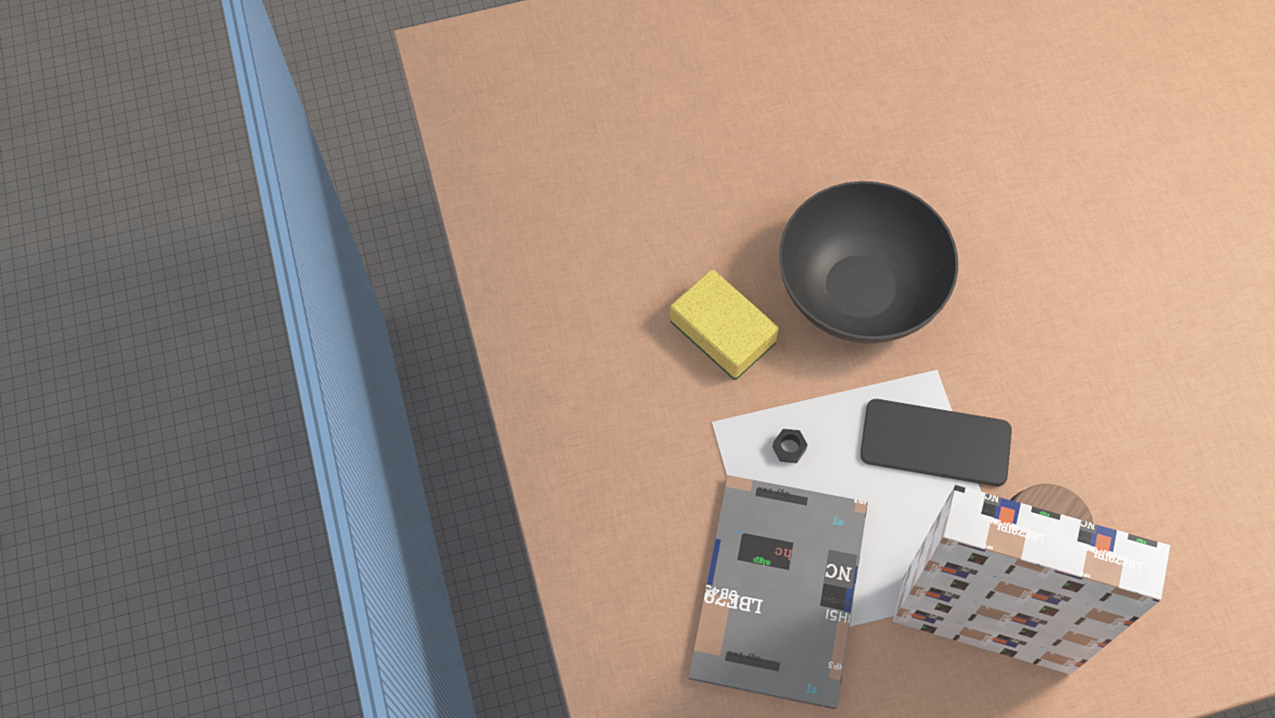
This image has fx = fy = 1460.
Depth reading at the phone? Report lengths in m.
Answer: 1.57 m
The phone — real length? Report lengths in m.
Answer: 0.16 m
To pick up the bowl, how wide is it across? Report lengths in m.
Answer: 0.20 m
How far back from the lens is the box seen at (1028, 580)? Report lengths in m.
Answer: 1.26 m
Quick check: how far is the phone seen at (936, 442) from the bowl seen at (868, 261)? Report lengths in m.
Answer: 0.23 m
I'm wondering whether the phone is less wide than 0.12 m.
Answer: Yes
